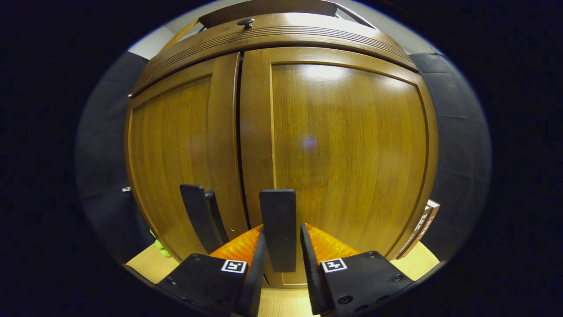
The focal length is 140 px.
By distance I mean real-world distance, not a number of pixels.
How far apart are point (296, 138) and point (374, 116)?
90 millimetres

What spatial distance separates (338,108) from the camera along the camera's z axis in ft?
0.401

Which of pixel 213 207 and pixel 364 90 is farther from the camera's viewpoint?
pixel 213 207

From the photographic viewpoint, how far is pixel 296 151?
133 millimetres

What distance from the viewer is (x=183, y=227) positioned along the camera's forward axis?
0.534 ft

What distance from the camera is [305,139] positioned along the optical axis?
5.13 inches

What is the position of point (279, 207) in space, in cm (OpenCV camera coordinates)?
(-0.3, 4.3, 11.1)

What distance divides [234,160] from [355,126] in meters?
0.129

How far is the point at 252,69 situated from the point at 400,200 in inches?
10.08

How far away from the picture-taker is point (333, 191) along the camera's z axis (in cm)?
13.8

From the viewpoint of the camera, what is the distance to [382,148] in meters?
0.126

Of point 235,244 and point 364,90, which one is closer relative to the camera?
point 235,244

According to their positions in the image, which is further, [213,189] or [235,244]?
[213,189]

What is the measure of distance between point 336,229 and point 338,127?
134mm

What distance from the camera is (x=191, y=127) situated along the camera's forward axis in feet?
0.443

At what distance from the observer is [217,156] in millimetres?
139

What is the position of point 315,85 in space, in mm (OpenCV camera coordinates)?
(33, -86, 119)

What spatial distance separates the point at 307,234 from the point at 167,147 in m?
0.200

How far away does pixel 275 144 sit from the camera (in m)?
0.133

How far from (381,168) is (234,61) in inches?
8.63

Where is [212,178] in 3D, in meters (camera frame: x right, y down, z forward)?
(-0.078, 0.021, 0.144)
